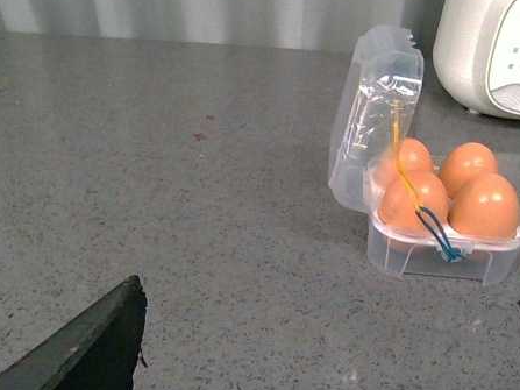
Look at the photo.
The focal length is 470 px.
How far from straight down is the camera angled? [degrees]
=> Approx. 58°
